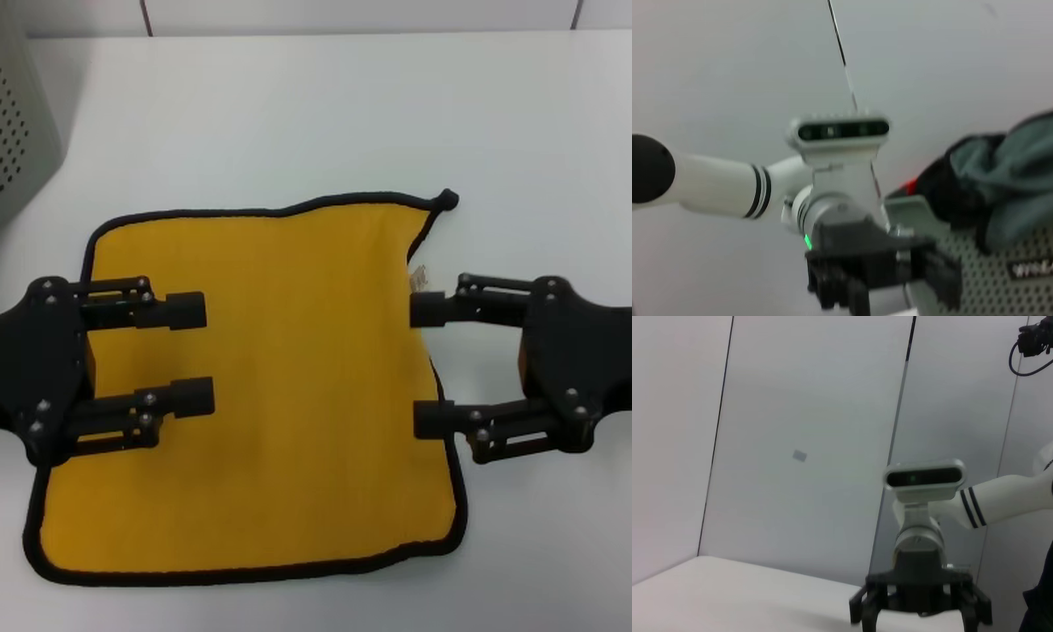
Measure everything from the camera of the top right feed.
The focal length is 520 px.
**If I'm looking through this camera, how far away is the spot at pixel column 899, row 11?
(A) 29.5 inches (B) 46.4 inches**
(A) 29.5 inches

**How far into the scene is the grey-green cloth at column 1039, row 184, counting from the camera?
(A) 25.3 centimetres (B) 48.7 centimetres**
(B) 48.7 centimetres

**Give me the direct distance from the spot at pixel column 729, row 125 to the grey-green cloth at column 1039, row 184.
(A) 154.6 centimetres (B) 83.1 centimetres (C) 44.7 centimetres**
(C) 44.7 centimetres

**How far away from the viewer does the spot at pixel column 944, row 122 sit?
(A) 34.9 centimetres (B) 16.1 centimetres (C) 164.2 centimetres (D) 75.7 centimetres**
(D) 75.7 centimetres

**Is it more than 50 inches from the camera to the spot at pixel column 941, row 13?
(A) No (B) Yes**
(A) No

